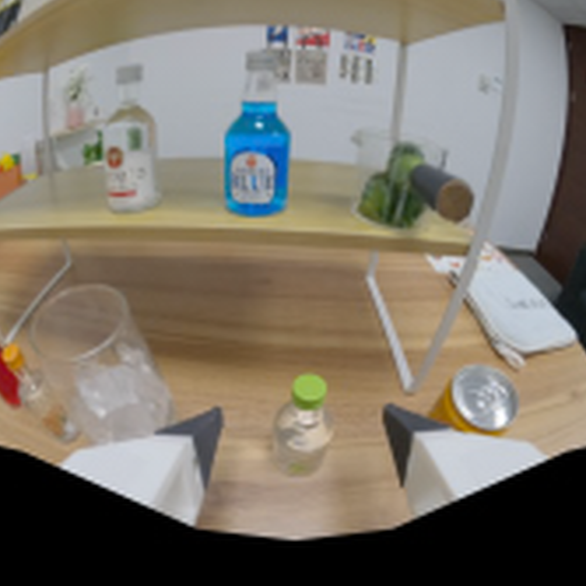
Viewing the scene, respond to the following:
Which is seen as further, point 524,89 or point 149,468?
point 524,89

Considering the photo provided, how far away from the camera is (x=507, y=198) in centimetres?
198.0

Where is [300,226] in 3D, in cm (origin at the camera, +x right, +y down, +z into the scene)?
(0.4, -3.8, 17.3)

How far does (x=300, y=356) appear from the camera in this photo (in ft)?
0.998

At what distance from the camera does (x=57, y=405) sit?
18.0 cm

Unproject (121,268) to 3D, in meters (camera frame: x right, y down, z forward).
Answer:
(-0.258, -0.032, 0.408)

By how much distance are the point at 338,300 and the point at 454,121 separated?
203.1cm

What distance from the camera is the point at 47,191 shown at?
0.230m

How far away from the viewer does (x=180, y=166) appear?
284mm

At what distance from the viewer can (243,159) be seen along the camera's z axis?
0.157 meters

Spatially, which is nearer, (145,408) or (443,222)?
(145,408)

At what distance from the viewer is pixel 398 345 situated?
0.314 meters

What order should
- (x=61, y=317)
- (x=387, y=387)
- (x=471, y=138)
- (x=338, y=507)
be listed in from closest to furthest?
(x=61, y=317) < (x=338, y=507) < (x=387, y=387) < (x=471, y=138)

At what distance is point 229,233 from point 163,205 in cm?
6.2

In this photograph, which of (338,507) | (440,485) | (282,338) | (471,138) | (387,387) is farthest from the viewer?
(471,138)

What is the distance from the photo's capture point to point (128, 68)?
0.129 metres

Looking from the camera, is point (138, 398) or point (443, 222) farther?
point (443, 222)

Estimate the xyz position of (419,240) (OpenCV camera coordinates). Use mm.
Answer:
(77, -31, 173)

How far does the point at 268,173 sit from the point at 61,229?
0.483ft

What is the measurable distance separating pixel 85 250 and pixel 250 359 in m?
0.377

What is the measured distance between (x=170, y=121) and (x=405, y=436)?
210.2 cm

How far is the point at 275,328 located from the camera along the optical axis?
1.101 feet

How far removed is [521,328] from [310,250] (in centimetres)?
33.9
